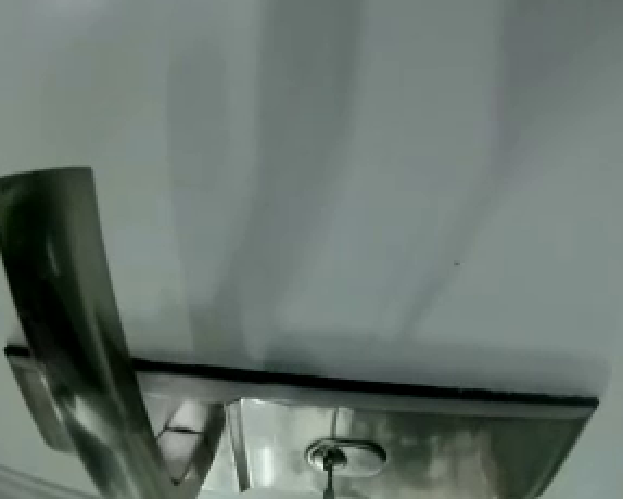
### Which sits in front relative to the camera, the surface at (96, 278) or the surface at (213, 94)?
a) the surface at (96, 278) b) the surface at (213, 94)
a)

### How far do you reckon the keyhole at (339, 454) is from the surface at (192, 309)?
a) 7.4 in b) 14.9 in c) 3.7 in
c)

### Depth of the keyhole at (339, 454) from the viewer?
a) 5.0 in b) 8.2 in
a)

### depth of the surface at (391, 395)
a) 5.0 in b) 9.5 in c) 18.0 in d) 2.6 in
a)

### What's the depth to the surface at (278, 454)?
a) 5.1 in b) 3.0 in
a)

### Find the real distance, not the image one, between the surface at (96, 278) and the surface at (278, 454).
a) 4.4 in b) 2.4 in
a)

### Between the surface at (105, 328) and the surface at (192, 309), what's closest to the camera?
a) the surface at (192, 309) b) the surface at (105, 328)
b)

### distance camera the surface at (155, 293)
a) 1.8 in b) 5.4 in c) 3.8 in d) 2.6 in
b)

